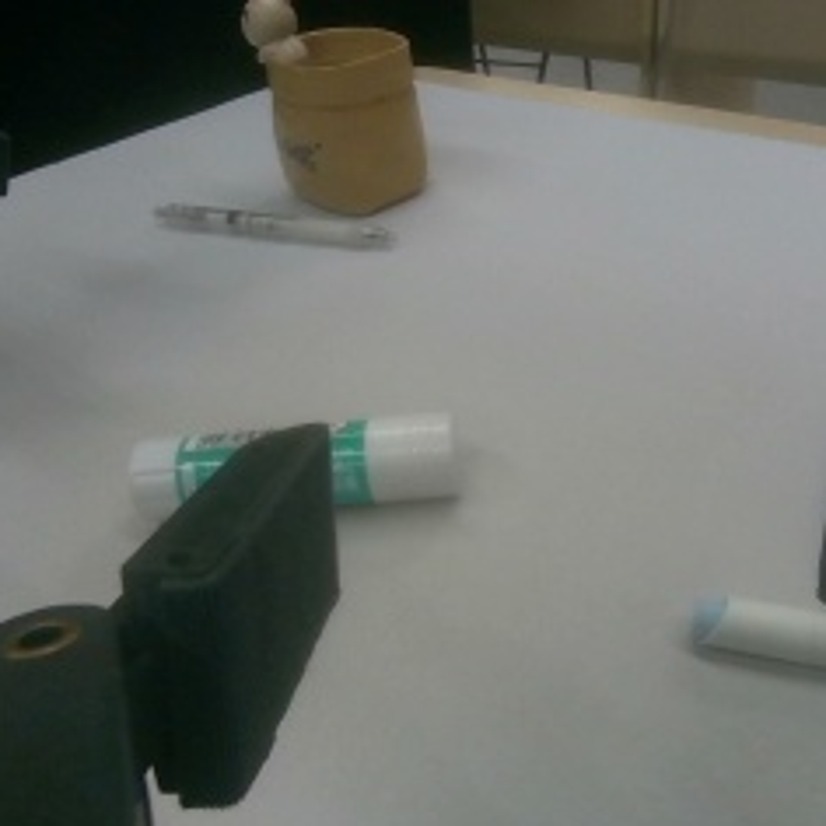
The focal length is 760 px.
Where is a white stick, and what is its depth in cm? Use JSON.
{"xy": [778, 635], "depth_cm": 18.1}
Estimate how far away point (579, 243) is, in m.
0.371
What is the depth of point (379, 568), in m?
0.219
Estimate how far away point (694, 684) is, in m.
0.183
